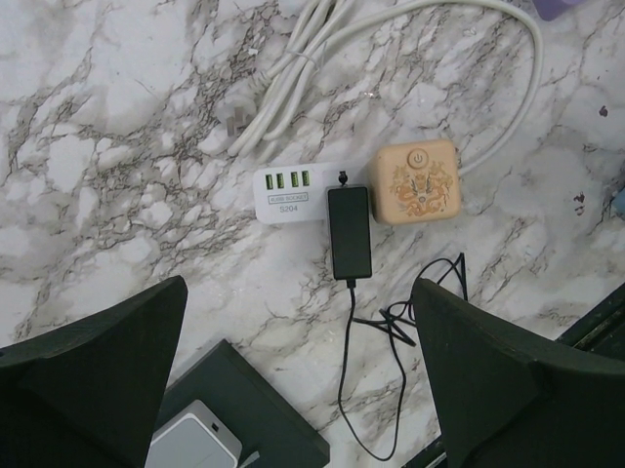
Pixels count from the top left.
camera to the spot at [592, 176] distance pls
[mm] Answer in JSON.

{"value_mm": 351}

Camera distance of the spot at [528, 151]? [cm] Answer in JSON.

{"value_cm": 34.9}

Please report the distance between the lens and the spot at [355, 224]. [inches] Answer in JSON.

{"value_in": 11.3}

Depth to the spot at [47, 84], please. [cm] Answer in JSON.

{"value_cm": 35.1}

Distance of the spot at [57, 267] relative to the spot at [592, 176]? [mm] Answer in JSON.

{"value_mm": 521}

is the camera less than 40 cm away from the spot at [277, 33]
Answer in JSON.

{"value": true}

